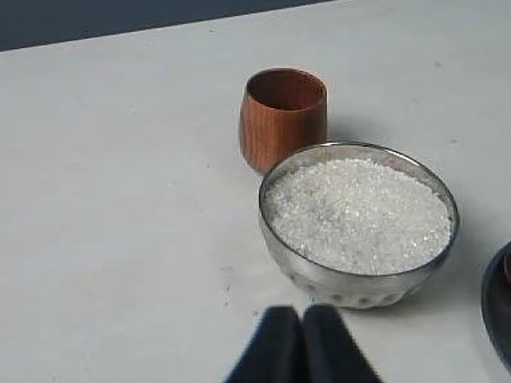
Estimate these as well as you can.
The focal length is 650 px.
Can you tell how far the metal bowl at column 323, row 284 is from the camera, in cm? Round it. Approximately 42 cm.
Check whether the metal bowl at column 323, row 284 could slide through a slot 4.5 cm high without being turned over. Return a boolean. False
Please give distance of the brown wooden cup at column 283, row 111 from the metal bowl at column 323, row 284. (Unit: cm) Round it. Approximately 16 cm.
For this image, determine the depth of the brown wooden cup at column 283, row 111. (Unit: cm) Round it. Approximately 51 cm.
